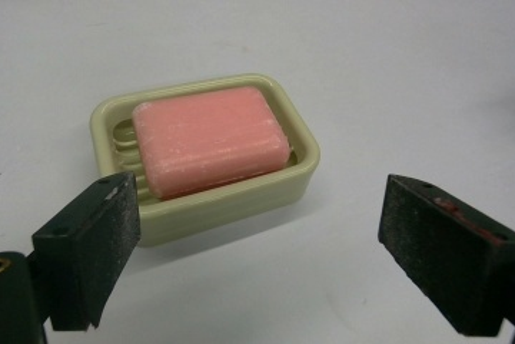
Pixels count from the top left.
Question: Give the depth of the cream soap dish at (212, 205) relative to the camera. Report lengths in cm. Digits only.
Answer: 16.0

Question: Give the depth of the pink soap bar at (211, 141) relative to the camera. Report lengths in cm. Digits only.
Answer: 16.0

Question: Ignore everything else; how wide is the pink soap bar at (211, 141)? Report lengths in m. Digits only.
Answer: 0.053

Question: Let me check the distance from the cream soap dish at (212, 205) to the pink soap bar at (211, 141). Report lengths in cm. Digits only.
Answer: 3.3

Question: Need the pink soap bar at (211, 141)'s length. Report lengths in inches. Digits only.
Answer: 2.9

